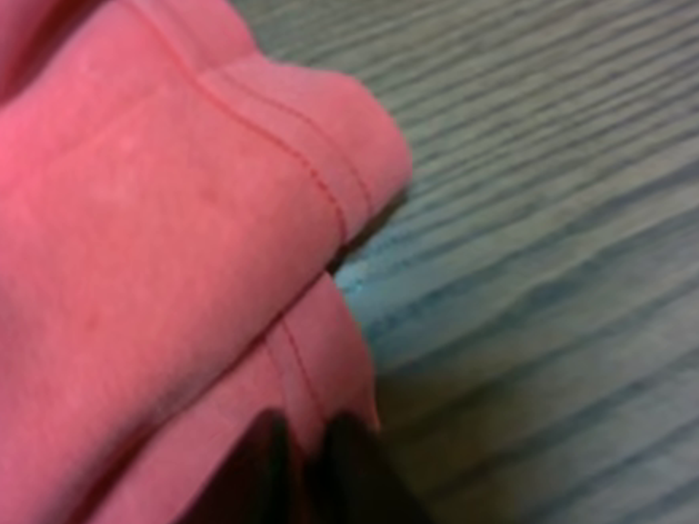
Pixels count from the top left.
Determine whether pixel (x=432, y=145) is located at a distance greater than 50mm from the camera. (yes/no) Yes
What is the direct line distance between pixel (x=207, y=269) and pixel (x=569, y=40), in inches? Approx. 3.7in
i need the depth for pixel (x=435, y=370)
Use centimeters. Approx. 10.3cm
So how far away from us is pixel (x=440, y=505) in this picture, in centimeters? Approx. 9.7cm
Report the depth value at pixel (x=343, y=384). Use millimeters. Approx. 96mm
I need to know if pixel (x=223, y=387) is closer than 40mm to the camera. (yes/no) No
